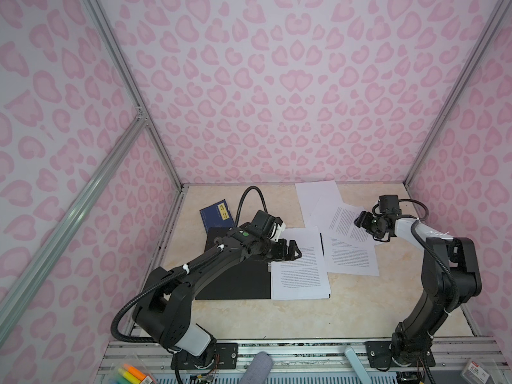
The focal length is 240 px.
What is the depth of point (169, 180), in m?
1.198
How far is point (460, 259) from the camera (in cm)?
54.1
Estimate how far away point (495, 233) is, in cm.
78.1
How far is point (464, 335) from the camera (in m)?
0.795
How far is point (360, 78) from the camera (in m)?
0.880
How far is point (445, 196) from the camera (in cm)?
100.6
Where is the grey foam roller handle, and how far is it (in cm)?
(259, 369), 69.8 cm
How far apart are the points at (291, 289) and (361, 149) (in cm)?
70.4
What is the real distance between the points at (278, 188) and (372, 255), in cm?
54.0
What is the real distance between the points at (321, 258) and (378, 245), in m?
0.246
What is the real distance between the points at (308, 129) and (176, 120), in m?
0.557
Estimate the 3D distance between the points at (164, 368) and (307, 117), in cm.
101.6
